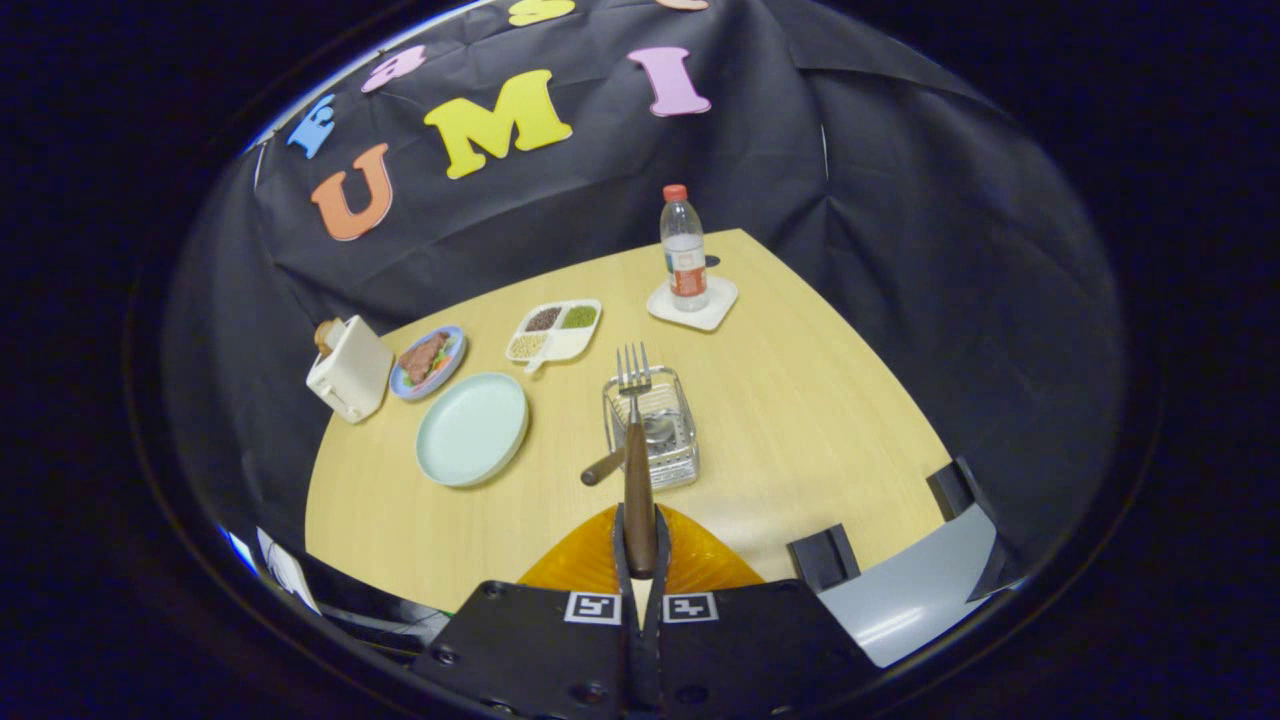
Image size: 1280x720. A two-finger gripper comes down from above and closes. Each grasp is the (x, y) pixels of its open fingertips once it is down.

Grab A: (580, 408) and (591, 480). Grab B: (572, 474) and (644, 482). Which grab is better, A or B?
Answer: B

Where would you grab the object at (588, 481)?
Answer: [[582, 490], [627, 463]]

